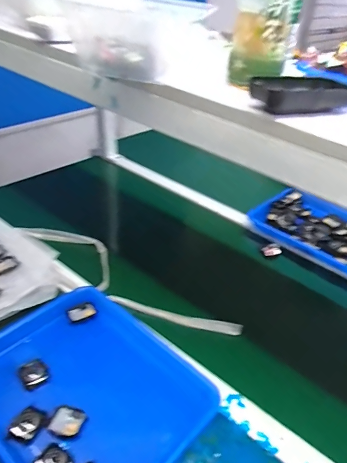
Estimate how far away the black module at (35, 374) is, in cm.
54.5
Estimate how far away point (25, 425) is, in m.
0.481
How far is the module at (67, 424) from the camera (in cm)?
49.2
